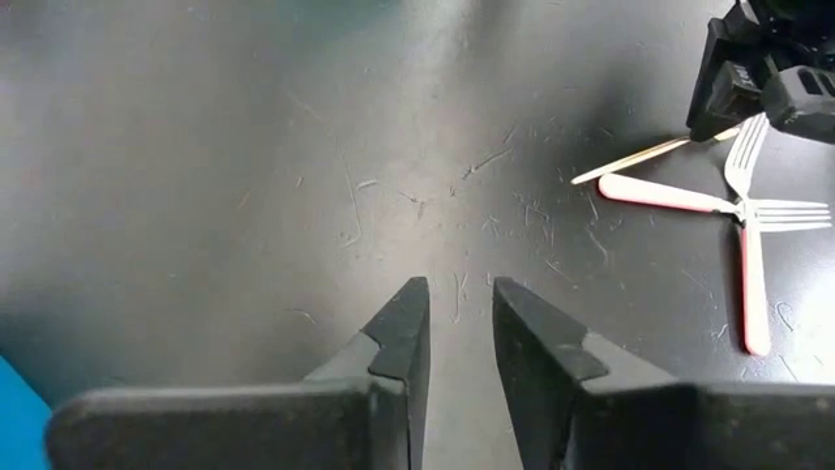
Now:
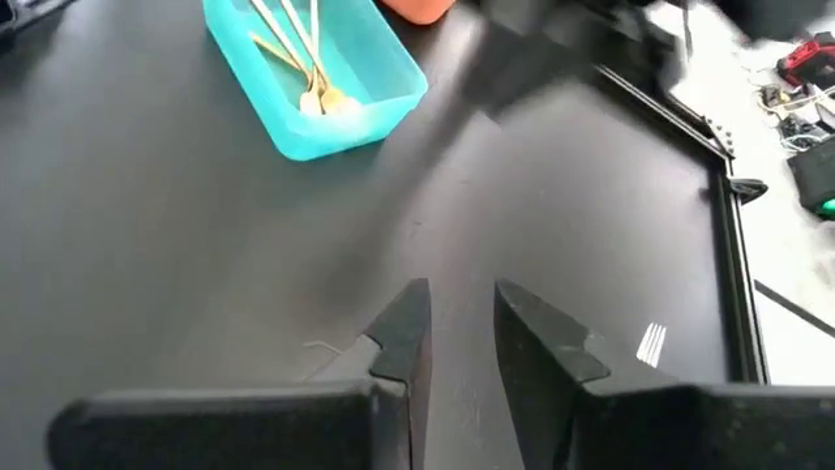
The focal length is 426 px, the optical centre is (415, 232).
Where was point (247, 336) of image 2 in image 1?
[301, 184]
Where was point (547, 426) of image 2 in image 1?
on the gripper
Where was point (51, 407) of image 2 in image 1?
[135, 265]
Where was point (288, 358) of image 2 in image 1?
[347, 201]
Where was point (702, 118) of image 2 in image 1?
out of view
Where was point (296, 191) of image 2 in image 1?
[323, 25]
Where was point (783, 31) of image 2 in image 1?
moved
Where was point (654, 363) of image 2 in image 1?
[750, 174]
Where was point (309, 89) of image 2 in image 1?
out of view
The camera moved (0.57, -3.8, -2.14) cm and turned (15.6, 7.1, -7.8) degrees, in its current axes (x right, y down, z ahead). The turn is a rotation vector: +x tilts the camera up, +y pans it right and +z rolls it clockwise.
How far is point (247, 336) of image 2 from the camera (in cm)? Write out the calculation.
In image 1: (301, 184)
Lens distortion: small
Corrected for the turn = (301, 184) rotated by (-15.6, -7.1, 7.8) degrees = (242, 281)
Disparity in y = 281 − 336 = -55 px
Pixels from centre = 281 − 232 = 49 px
Depth = (focal length × move down − pixels from centre × move ahead) ÷ disparity = (426 × (-3.8) − 49 × (-2.14)) ÷ (-55) = (-1618.8 − (-104.86)) ÷ (-55) = -1513.94 ÷ (-55) = 27.5 cm
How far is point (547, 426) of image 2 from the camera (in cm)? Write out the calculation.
In image 1: it moves with the camera, so can't triangulate
Estimated depth ≈ 7.2 cm
